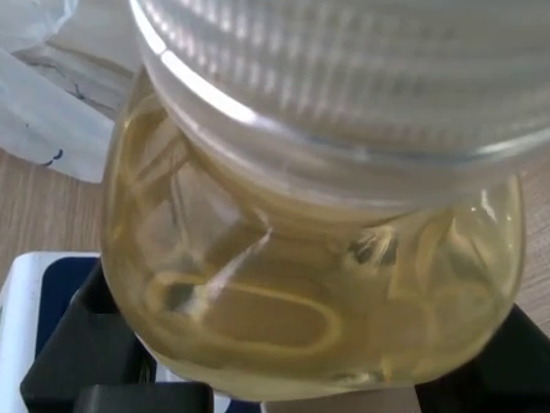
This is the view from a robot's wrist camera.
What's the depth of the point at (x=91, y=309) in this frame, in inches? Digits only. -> 3.2
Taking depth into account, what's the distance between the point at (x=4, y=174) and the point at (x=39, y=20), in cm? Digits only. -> 9.7
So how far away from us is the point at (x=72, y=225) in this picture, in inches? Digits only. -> 9.8
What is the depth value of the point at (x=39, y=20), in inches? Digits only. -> 8.9
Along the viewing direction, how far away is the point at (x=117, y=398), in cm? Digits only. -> 6.2
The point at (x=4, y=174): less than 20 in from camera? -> Yes
